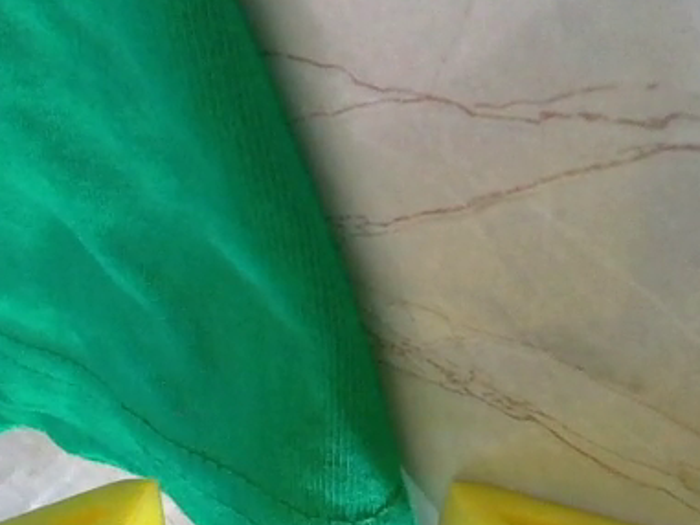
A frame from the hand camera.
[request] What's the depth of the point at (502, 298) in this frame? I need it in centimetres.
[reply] ~7.1 centimetres
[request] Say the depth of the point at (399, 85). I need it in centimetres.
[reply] ~6.5 centimetres
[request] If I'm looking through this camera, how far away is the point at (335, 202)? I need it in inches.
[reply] ~3.0 inches
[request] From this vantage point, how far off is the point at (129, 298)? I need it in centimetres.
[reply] ~10.3 centimetres
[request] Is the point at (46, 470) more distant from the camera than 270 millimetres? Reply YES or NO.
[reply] NO
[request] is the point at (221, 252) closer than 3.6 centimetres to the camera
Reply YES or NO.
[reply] NO
